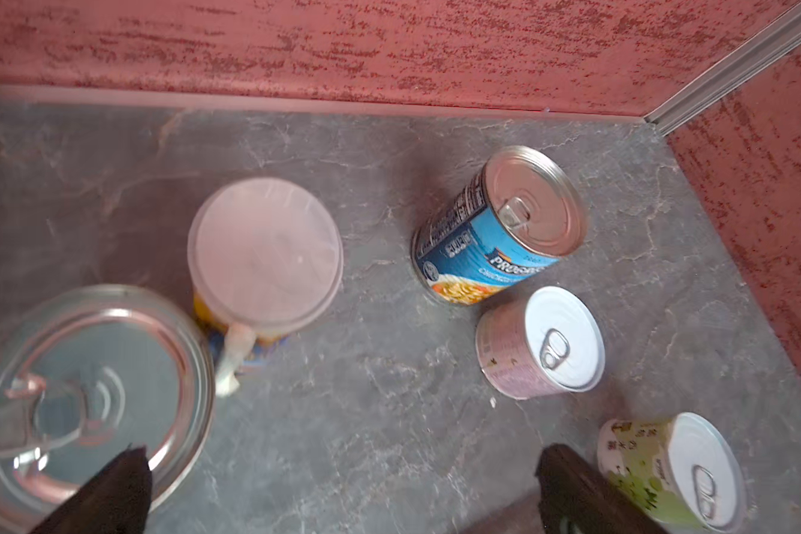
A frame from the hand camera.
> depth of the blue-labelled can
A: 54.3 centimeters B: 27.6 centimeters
B
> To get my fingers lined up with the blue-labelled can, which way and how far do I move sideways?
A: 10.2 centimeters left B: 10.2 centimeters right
B
